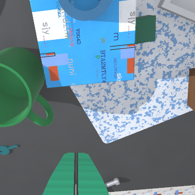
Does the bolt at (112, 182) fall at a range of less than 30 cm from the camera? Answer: No
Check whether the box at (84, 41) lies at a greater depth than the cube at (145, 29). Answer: No
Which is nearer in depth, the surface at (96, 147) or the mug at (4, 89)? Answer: mug at (4, 89)
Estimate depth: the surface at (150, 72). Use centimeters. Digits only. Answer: 26.9
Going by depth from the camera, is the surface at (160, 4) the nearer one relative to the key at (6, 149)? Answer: Yes
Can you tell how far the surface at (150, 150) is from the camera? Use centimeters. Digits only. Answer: 33.6
